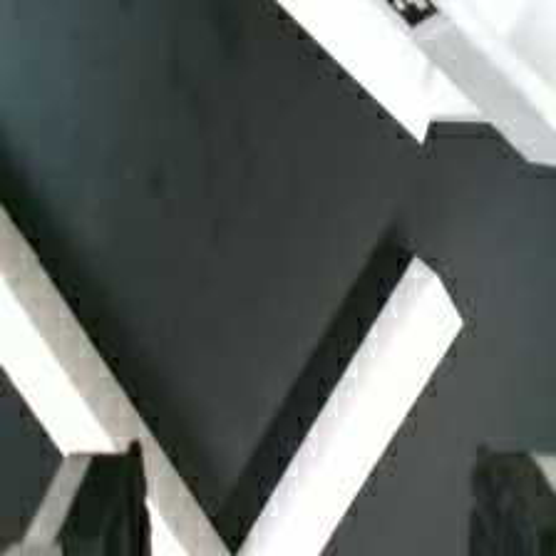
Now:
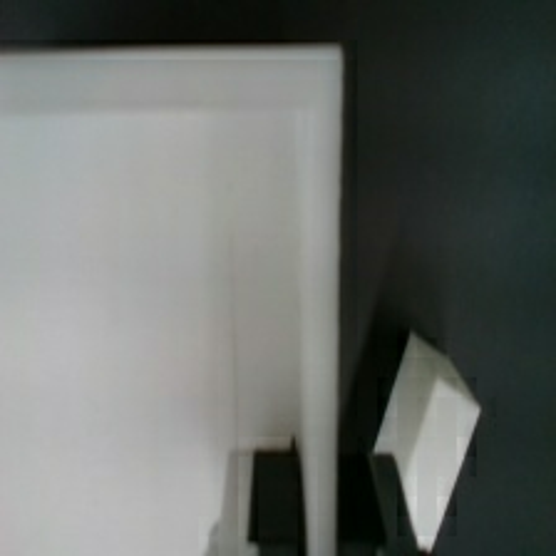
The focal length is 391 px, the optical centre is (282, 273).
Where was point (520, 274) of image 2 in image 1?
[503, 266]
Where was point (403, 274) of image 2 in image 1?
[419, 205]
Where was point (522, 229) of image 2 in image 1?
[512, 232]
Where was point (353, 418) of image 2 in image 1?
[356, 297]
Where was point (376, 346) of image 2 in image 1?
[386, 249]
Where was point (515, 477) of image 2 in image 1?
[468, 434]
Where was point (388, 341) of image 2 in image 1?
[397, 252]
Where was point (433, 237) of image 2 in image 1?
[447, 191]
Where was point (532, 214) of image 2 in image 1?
[521, 225]
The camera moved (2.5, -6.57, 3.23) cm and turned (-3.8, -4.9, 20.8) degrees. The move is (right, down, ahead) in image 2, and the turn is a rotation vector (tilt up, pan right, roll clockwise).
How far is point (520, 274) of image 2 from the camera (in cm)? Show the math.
In image 1: (503, 266)
Lens distortion: small
Corrected for the turn = (503, 266) rotated by (3.8, 4.9, -20.8) degrees = (528, 150)
Disparity in y = 150 - 274 = -124 px
Pixels from centre = 150 - 273 = -123 px
Depth = (focal length * move down - pixels from centre * move ahead) / disparity = (391 * (-6.57) - (-123) * 3.23) / (-124) = (-2568.87 - (-397.29)) / (-124) = -2171.58 / (-124) = 17.5 cm
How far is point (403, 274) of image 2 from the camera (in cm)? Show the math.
In image 1: (419, 205)
Lens distortion: small, but non-square pixels can throw off triangulation
Estimated depth ~ 18.1 cm
